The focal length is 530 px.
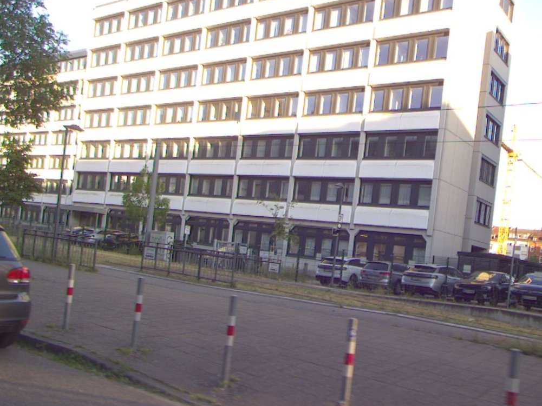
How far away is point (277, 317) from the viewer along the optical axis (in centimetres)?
979

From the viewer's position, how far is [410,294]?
71.1 ft

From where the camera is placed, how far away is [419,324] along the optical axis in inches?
405

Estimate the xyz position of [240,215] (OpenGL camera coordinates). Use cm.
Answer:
(-237, -108, -4482)

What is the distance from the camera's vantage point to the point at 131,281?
49.5 feet

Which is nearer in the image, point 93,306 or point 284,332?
point 284,332

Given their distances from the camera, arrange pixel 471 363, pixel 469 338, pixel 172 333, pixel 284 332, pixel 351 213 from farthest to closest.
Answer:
pixel 351 213 > pixel 469 338 > pixel 284 332 > pixel 172 333 > pixel 471 363

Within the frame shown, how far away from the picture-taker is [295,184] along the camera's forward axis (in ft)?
136

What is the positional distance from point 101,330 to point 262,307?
4.18m

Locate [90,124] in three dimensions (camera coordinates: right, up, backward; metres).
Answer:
(-18.72, 7.75, -61.33)

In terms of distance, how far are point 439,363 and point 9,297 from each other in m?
5.24

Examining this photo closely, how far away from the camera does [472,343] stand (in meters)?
8.58

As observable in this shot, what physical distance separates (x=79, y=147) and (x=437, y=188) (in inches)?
1657

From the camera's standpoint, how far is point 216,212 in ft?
152

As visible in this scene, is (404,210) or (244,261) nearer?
(244,261)

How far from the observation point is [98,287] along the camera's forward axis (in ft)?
41.4

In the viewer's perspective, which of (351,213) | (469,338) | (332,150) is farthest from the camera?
(332,150)

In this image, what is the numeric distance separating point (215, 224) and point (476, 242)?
2181 cm

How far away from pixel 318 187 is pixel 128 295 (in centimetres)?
2967

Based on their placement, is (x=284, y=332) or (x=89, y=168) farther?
(x=89, y=168)

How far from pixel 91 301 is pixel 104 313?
4.63 ft

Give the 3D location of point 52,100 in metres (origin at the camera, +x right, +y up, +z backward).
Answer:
(-4.23, 1.89, -11.57)

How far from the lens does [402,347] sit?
7.80 meters
